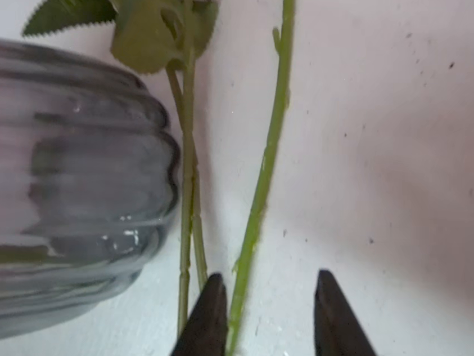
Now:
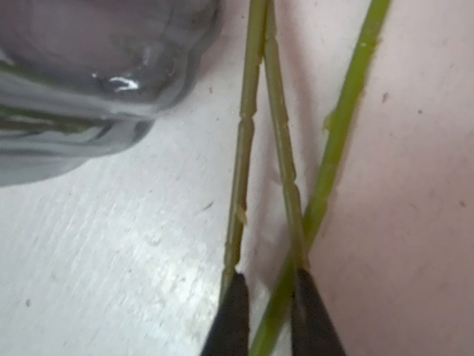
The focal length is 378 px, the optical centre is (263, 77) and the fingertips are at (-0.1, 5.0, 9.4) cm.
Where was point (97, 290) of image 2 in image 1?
out of view
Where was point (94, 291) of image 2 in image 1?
out of view
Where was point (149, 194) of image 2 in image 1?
[144, 318]
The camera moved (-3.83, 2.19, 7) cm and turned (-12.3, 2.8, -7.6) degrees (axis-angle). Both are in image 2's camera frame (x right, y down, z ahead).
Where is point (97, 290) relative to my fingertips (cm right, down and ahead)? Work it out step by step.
In image 1: out of view, so can't triangulate
Depth ≈ 11.6 cm
Right of the camera ≈ -5.1 cm
Down from the camera ≈ 6.1 cm
Offset = (right, down, depth) − fingertips = (-5.1, 6.1, 11.6) − (-0.1, 5.0, 9.4) = (-5.0, 1.1, 2.2) cm
If I closed now, would that point be between the fingertips? no
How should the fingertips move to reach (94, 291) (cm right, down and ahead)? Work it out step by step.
In image 1: out of view, so can't triangulate
Depth ≈ 11.6 cm
Right of the camera ≈ -5.2 cm
Down from the camera ≈ 6.2 cm
Offset = (right, down, depth) − fingertips = (-5.2, 6.2, 11.6) − (-0.1, 5.0, 9.4) = (-5.1, 1.2, 2.2) cm
If I closed now, would that point be between the fingertips? no
